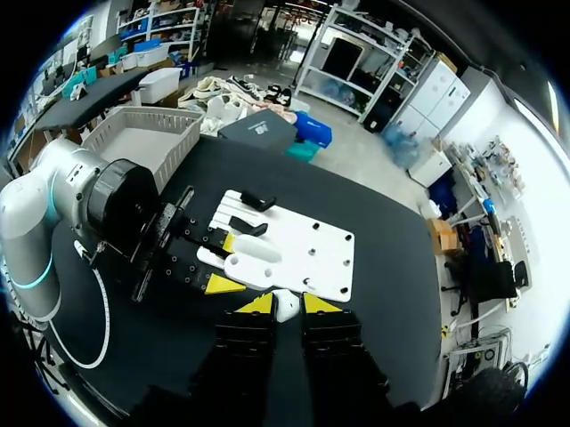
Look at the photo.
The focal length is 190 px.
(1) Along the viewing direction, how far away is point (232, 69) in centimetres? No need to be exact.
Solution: about 259 centimetres
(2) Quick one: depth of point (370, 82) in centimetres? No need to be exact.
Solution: about 211 centimetres
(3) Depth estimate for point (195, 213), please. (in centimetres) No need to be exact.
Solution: about 34 centimetres
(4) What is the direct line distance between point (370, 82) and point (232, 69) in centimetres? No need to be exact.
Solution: about 252 centimetres
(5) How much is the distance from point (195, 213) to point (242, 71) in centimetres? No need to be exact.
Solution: about 373 centimetres
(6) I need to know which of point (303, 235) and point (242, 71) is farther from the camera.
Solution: point (242, 71)
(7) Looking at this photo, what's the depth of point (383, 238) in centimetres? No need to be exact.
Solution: about 46 centimetres
